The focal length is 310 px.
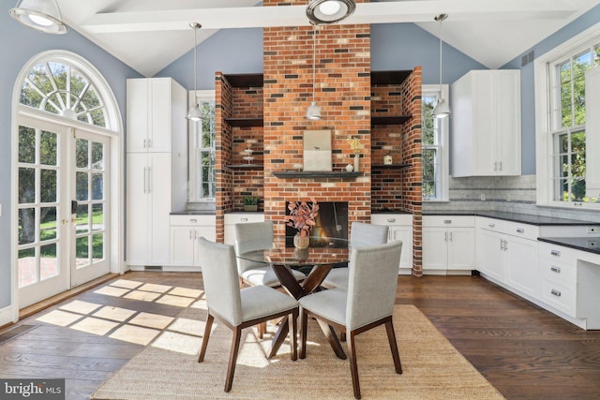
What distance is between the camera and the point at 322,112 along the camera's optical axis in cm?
440

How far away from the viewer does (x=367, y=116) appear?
439cm

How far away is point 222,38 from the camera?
5.20m

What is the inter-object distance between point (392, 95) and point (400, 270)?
8.94 ft

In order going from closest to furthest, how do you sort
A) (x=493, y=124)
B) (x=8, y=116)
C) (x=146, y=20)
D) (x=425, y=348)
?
(x=425, y=348), (x=8, y=116), (x=146, y=20), (x=493, y=124)

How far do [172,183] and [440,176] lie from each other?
4.24 metres

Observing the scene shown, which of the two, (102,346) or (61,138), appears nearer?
(102,346)

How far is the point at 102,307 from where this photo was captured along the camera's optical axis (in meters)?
3.31

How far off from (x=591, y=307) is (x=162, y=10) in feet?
17.6

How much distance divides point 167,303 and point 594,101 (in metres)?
4.58

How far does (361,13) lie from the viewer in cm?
348

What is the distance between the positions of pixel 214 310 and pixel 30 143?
282cm

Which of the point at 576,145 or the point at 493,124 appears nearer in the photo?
the point at 576,145

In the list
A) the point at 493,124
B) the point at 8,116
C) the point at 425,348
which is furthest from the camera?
the point at 493,124

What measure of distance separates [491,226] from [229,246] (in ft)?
12.1

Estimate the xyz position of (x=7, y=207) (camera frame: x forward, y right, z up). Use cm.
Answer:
(291, -272, -7)

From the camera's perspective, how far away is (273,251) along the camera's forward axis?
2.58 meters

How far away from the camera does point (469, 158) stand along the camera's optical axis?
4.56 meters

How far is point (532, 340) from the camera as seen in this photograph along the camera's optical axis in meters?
2.61

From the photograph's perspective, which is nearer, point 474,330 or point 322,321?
point 322,321

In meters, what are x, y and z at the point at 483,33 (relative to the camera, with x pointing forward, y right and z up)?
(4.40, 2.58, 2.35)

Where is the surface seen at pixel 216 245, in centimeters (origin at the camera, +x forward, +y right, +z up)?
(200, -54, -29)

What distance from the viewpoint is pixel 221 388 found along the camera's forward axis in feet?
6.46
